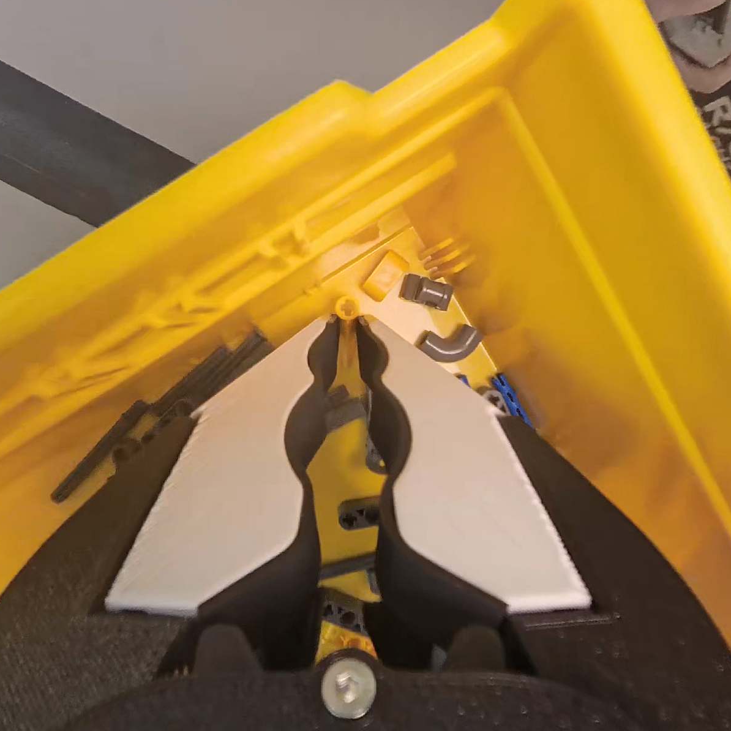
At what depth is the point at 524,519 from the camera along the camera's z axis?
75 millimetres

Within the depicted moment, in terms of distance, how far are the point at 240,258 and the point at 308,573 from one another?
2.00 inches

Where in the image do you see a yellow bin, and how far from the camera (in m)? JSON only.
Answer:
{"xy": [613, 226], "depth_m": 0.079}

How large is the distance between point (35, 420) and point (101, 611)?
0.054 m

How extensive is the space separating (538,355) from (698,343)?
0.055 meters

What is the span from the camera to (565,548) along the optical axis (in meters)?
0.071

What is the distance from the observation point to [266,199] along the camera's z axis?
0.066 m

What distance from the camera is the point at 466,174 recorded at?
10.7cm

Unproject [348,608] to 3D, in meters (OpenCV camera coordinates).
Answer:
(-0.006, 0.081, 0.163)

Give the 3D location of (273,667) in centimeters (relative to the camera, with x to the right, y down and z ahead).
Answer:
(-3.1, 10.0, 16.1)

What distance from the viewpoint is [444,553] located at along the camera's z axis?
7.0cm

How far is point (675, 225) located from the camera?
0.222 ft

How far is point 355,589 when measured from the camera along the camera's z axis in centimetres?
16.9

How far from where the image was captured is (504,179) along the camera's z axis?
0.097 m
